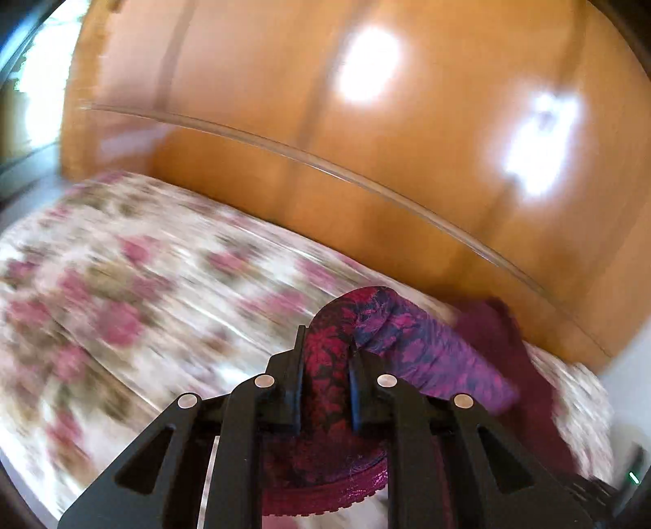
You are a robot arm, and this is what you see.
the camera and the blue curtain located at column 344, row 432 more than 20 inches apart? no blue curtain visible
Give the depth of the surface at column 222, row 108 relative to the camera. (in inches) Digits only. 15.5
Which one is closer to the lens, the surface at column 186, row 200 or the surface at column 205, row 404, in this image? surface at column 205, row 404
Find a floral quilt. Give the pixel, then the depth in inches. column 143, row 285, 10.0 inches
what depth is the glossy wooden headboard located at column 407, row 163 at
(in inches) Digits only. 15.4
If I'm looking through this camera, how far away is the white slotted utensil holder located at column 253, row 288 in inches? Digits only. can't see any white slotted utensil holder
